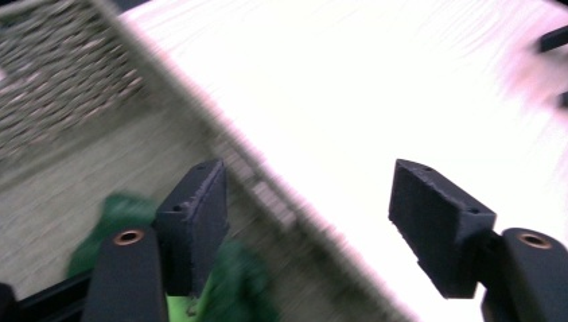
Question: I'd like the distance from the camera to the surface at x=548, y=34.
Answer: 36.9 centimetres.

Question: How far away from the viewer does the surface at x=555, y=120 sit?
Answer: 32.7 centimetres.

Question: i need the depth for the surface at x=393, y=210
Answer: 10.4 centimetres.

